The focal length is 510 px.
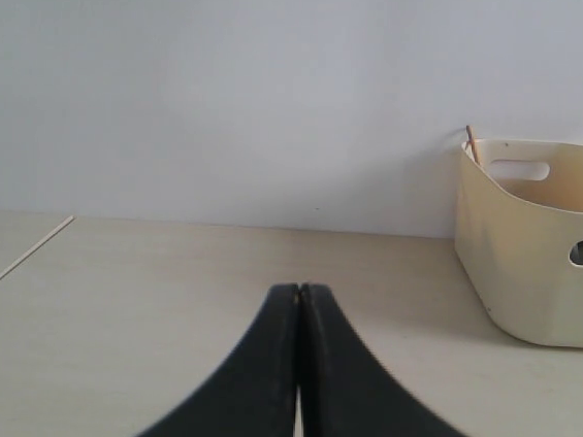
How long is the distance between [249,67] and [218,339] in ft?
1.040

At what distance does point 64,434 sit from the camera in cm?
37.5

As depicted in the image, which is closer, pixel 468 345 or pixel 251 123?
pixel 468 345

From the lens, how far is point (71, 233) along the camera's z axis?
667mm

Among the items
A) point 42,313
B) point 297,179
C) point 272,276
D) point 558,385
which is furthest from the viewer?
point 297,179

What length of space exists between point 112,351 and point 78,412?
69 mm

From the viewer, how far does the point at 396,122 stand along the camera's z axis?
0.612 m

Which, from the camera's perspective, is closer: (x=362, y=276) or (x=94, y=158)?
(x=362, y=276)

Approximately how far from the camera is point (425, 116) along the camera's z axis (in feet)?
1.990

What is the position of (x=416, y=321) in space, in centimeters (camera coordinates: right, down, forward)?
(12.2, 10.0, 50.5)

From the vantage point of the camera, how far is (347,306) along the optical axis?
52.6cm

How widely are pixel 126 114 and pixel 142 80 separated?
51 millimetres

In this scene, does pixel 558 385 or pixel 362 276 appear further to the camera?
pixel 362 276

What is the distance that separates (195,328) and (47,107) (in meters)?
0.361

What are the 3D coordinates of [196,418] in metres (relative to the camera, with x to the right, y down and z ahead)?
(-0.012, 0.025, 0.067)

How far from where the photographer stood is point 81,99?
0.636 metres

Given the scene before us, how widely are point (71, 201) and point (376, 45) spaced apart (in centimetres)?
45.2

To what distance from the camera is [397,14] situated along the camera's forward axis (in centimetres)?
55.8

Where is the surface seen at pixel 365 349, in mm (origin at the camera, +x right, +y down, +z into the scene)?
(13, 22, 89)

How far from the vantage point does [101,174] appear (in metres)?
0.679

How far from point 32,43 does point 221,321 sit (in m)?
0.409

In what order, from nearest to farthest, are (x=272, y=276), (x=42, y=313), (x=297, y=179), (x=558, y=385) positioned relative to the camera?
(x=558, y=385) → (x=42, y=313) → (x=272, y=276) → (x=297, y=179)

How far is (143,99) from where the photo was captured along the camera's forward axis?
62.8 centimetres
